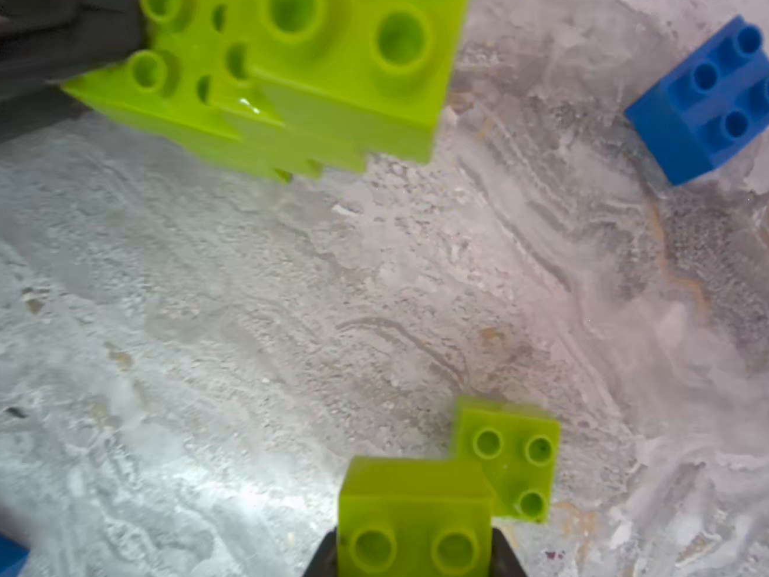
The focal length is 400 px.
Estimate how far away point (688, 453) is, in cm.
14.8
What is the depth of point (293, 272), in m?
0.141
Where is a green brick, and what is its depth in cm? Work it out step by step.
Position in the image: (350, 47)
Edge pixels: (249, 72), (449, 72)
Size in pixels = 449 − 249 = 200 px
True size ≈ 3.2 cm
Distance from the camera = focal length × true size ÷ size in pixels = 400 × 3.2 ÷ 200 = 6.4 cm
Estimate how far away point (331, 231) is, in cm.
14.1
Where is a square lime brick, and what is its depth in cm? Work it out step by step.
Position in the image: (412, 530)
Edge pixels: (338, 553), (490, 559)
Size in pixels = √((490 − 338)² + (559 − 553)²) = 152 px
True size ≈ 3.1 cm
Distance from the camera = focal length × true size ÷ size in pixels = 400 × 3.1 ÷ 152 = 8.2 cm
